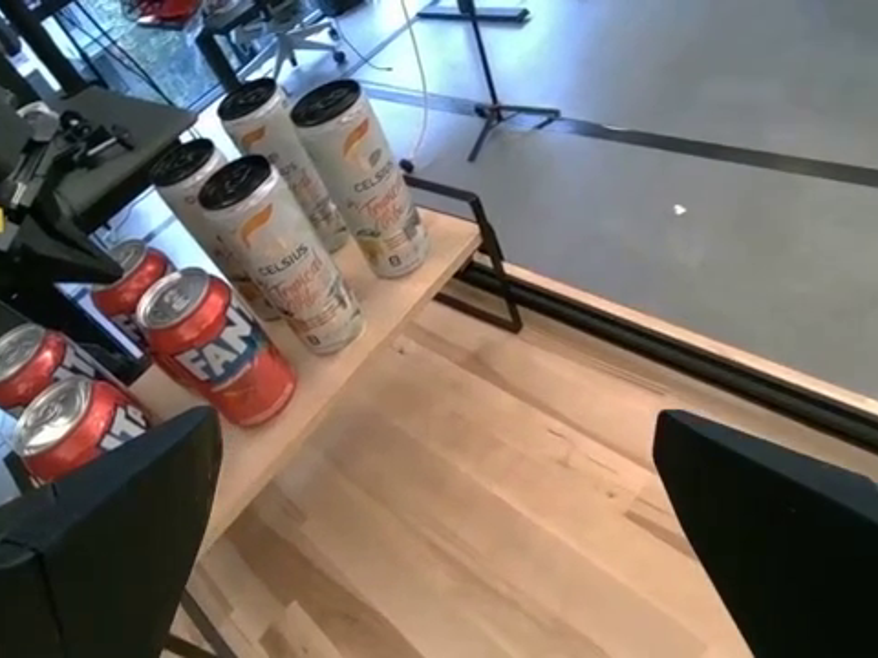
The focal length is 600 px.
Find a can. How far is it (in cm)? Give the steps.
Location: (222, 348)
Edge pixels: (160, 280), (267, 420)
Size in pixels = √((267 - 160)² + (420 - 280)²) = 176 px
True size ≈ 12.6 cm
Depth = focal length · true size / size in pixels = 600 · 12.6 / 176 = 43.0 cm
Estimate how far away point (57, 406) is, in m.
0.355
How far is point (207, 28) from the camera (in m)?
2.187
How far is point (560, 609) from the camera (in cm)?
43.6
